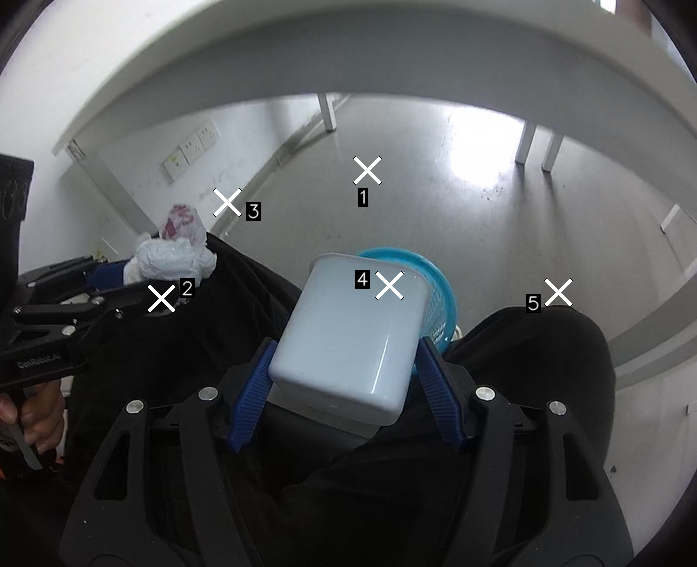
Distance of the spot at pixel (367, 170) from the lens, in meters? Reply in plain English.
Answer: The depth is 1.073 metres.
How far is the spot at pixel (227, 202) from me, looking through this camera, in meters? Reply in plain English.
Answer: It's about 0.968 metres away.
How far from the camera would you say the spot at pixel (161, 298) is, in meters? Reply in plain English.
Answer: Around 0.111 metres.
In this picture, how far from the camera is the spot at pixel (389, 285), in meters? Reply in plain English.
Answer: 0.107 metres or so.
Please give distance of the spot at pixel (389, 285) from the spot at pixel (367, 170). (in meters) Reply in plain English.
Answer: roughly 1.070 metres
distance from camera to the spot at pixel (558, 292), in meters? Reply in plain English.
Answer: Maybe 0.672 metres.
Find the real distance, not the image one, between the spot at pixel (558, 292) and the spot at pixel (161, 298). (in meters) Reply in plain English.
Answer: Looks like 0.964 metres.
